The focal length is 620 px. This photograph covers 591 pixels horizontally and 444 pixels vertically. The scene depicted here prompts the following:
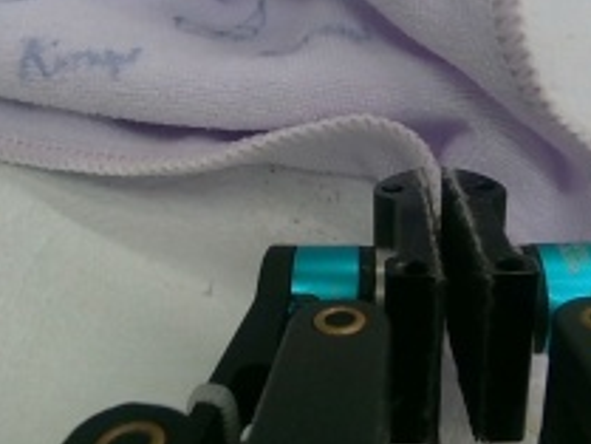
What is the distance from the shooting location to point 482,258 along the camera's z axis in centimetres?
7.8

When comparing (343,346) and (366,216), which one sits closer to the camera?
(343,346)

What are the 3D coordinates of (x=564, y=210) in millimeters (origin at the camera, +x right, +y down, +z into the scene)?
(53, -2, 116)

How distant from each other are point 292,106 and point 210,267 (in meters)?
0.038

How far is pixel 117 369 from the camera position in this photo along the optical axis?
0.122 meters

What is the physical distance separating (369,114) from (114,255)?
61 mm

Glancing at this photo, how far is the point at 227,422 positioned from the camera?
6.6 centimetres

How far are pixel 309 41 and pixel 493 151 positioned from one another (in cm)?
4.7

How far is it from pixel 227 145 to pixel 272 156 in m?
0.010

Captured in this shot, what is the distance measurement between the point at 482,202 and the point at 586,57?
95mm

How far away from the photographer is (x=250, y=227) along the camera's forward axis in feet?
0.442

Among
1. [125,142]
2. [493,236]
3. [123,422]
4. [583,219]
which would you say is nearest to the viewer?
[123,422]

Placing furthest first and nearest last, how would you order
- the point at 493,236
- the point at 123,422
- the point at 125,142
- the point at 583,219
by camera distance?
1. the point at 125,142
2. the point at 583,219
3. the point at 493,236
4. the point at 123,422

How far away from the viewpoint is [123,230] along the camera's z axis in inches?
5.42

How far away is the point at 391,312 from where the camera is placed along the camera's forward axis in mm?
79

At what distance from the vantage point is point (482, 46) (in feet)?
0.318

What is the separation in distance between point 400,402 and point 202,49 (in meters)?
0.100

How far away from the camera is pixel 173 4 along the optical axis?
6.36 inches

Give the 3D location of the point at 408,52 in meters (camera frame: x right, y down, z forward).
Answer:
(0.023, -0.034, 0.121)

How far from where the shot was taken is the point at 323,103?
129mm

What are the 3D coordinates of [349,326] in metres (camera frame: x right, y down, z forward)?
(0.006, 0.012, 0.071)

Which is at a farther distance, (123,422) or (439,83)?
(439,83)

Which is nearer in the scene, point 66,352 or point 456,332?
point 456,332
